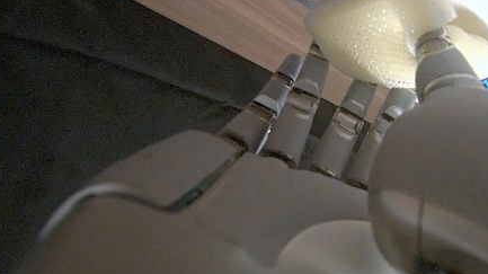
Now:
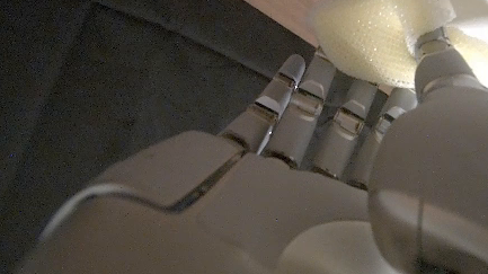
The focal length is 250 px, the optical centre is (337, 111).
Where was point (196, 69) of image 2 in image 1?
[124, 95]
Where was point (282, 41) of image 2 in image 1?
[218, 59]
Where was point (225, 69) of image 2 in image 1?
[158, 92]
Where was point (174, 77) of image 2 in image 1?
[98, 105]
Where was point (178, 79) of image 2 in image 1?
[104, 107]
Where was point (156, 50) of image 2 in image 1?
[75, 78]
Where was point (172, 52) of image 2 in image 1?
[95, 79]
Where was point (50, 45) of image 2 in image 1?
out of view
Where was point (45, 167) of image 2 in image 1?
out of view
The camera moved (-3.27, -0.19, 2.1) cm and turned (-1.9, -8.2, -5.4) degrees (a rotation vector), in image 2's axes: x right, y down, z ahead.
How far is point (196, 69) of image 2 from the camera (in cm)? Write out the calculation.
Match in image 1: (124, 95)
Lens distortion: small
Without the rotation = (124, 95) rotated by (1.9, 8.2, 5.4) degrees = (181, 72)
Parallax in x = 181 − 196 = -15 px
Pixels from centre = 181 − 337 = -156 px
Depth = (focal length × move right − pixels from centre × move ahead) / parallax = (250 × (-3.27) − (-156) × 2.1) / (-15) = (-817.5 − (-327.6)) / (-15) = -489.9 / (-15) = 32.7 cm
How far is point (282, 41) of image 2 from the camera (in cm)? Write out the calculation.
Match in image 1: (218, 59)
Lens distortion: small, but non-square pixels can throw off triangulation
Depth by eye ≈ 36.9 cm
